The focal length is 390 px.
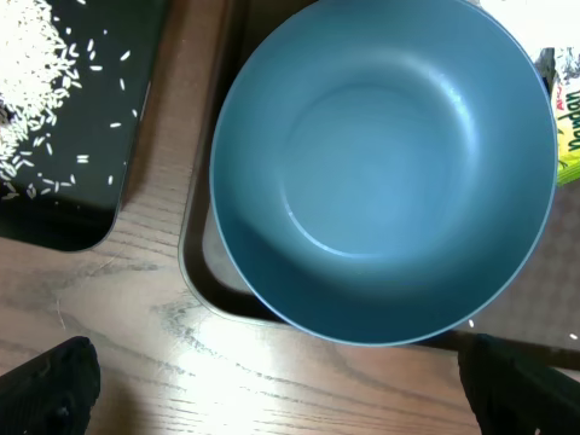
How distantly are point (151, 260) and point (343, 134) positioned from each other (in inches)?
6.10

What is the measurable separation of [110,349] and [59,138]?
147 mm

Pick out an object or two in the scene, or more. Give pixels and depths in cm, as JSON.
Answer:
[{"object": "dark-blue plate", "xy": [383, 169], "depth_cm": 27.2}]

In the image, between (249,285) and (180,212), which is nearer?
(249,285)

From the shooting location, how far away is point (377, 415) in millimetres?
311

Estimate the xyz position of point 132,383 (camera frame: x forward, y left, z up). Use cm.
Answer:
(27.8, 11.4, -12.0)

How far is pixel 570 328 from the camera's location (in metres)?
0.318

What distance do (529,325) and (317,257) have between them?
182mm

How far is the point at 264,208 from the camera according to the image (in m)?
0.260

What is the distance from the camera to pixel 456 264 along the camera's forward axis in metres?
0.268

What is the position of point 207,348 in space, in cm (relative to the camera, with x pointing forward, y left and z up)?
(28.2, 6.0, -9.5)

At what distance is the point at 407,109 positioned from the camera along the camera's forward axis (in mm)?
267

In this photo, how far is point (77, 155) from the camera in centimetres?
24.1

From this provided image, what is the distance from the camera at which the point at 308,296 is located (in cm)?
25.9

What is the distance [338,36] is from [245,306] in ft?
0.609

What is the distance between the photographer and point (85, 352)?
0.091 meters

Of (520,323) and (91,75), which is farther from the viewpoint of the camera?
(520,323)

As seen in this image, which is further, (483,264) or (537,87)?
(483,264)
